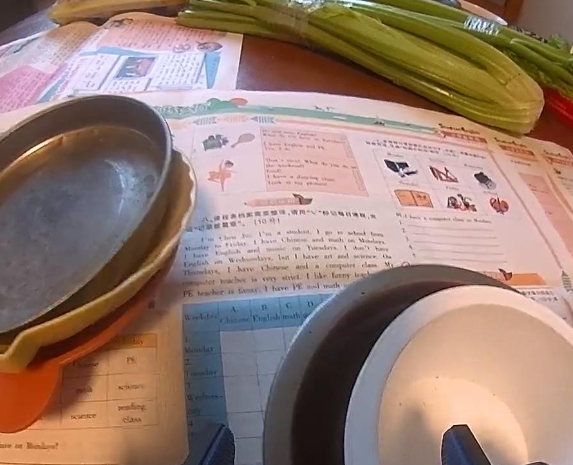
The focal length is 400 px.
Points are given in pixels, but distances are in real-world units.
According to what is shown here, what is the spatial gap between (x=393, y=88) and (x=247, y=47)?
0.497 ft

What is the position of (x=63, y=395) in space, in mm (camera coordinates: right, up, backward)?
(-99, -62, -141)

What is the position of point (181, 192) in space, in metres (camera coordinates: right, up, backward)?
(-0.043, 0.017, -0.159)

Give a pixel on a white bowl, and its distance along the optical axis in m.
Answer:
(504, 441), 0.125 m

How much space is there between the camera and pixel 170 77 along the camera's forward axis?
0.320 metres

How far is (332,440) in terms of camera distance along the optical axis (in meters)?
0.102

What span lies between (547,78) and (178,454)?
0.467 meters

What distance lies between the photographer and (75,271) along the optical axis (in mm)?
150

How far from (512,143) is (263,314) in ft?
1.010

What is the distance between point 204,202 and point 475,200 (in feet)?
0.591

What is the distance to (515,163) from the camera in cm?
31.2

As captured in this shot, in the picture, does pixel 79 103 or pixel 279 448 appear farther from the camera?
pixel 79 103

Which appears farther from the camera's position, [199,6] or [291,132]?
[199,6]

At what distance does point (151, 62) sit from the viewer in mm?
342

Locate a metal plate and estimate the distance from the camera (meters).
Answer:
(47, 216), 0.171 meters

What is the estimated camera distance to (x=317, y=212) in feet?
0.723

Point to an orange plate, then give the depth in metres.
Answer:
(15, 396), 0.109 metres

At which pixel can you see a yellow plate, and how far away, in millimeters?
[21,348], 103 millimeters

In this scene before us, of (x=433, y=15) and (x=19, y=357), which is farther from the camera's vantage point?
(x=433, y=15)

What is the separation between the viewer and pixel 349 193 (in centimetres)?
23.8

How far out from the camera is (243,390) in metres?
0.151
